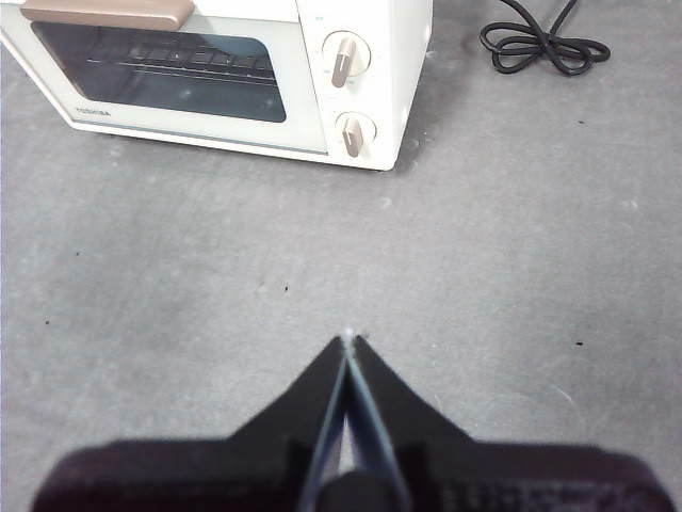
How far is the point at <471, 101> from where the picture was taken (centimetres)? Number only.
53.5
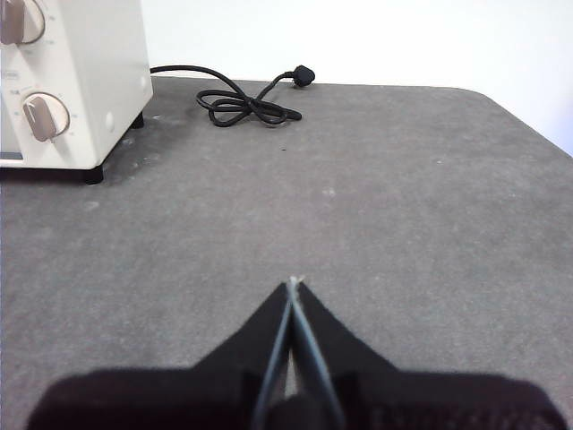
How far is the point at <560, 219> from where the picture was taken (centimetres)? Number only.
40.2
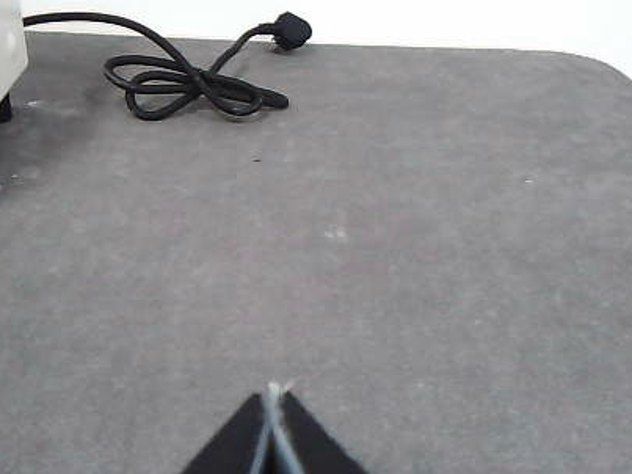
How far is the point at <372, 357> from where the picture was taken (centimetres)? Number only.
32.8
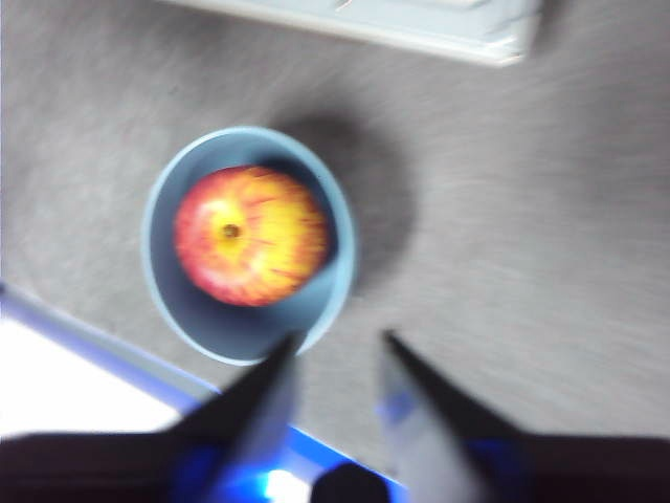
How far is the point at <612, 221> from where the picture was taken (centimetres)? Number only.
23.0
